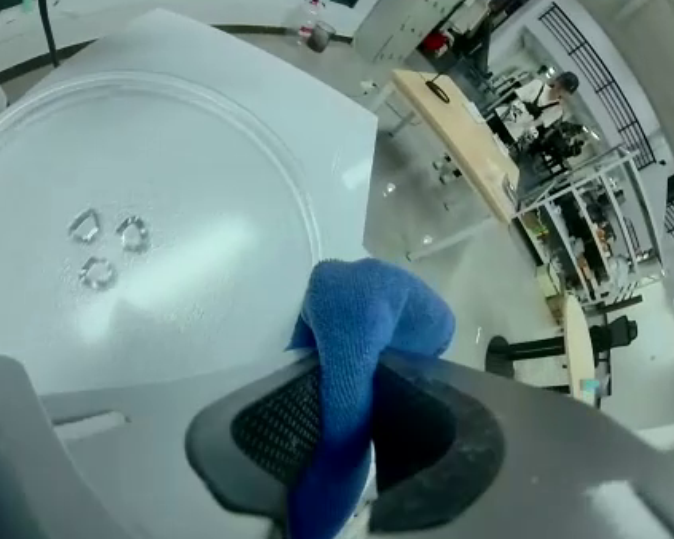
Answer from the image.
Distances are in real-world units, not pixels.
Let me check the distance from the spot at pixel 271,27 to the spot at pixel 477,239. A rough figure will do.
287 cm
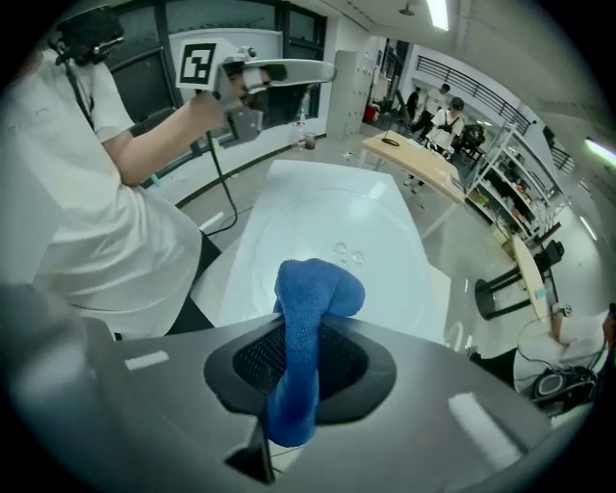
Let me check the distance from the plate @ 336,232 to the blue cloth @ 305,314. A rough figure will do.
16 cm
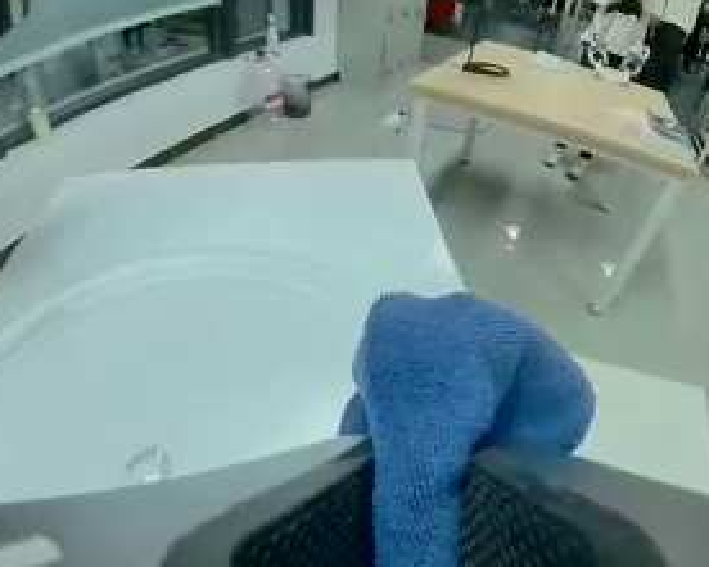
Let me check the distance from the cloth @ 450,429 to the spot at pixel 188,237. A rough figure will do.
21 cm
